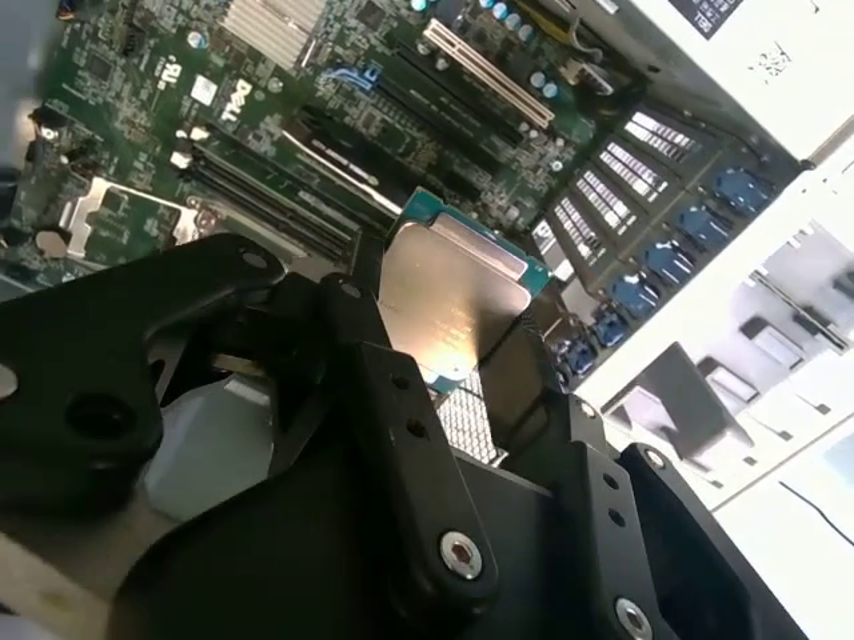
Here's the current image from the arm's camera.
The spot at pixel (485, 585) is 30.0 centimetres above the table.
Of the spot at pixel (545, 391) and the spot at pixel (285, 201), the spot at pixel (285, 201) is lower.
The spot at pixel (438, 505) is 29.0 centimetres above the table.
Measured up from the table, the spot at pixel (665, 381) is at 6.8 centimetres.
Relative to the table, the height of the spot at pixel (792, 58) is 15.5 centimetres.
